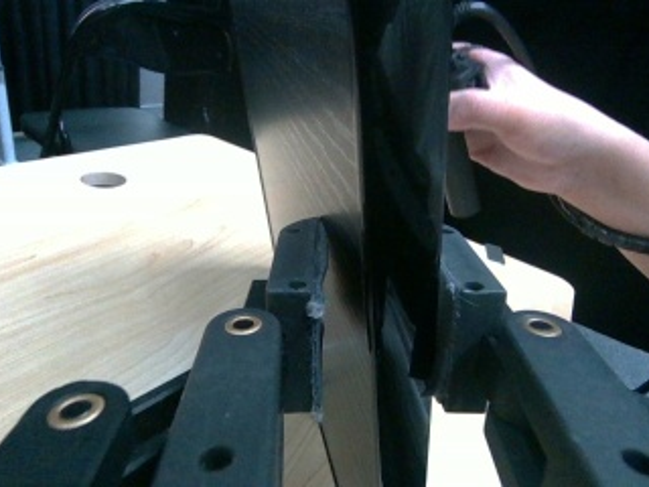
Query: Identify the one closer to the camera: the dark board near (x=321, y=122) or pixel (x=242, y=449).
Result: pixel (x=242, y=449)
Query: the depth at pixel (x=437, y=218)? Report lengths in inches. Leave out the unit.
Result: 3.1
Query: how far away is pixel (x=583, y=218) from pixel (x=641, y=303)
Report lengths in inches. Leave out the unit.
Result: 42.2
Query: Report the depth value at pixel (x=199, y=27). Report lengths in inches. Leave out the unit.
Result: 40.1
Query: What is the range offset of pixel (x=641, y=303) behind pixel (x=583, y=218)? Report lengths in inches. Leave out the unit.
Result: 32.9
Query: Which one's further back, pixel (x=546, y=335) or pixel (x=181, y=159)?
Result: pixel (x=181, y=159)
